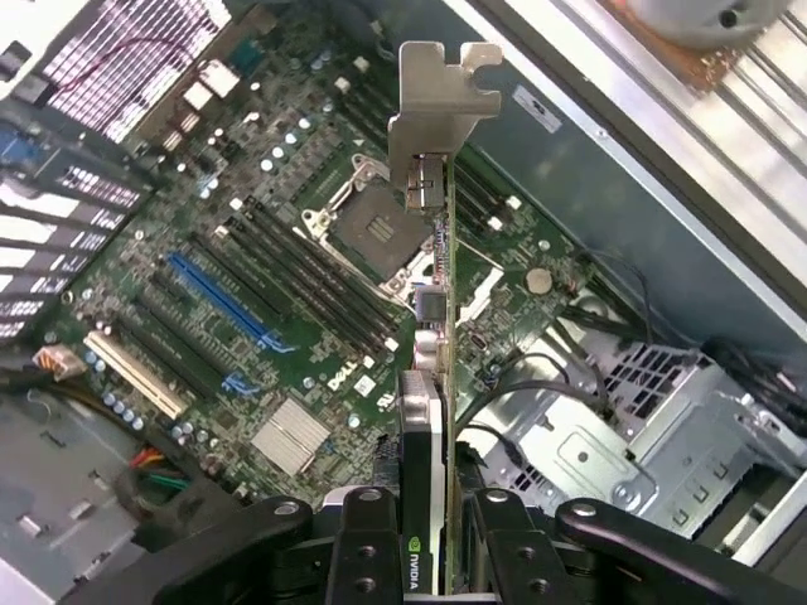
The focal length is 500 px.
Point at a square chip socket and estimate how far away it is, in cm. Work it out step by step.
Pixel: (366, 221)
Edge pixels: (349, 202), (409, 259)
Span in the image = √((409 - 349)² + (259 - 202)²) = 83 px
Actual span ≈ 6.2 cm
Distance = focal length × actual span / span in the image = 500 × 6.2 / 83 = 37.3 cm
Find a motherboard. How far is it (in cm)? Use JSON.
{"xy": [251, 251], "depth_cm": 36.4}
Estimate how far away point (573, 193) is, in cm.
30.9
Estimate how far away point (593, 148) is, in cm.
23.6
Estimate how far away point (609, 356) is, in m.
0.40
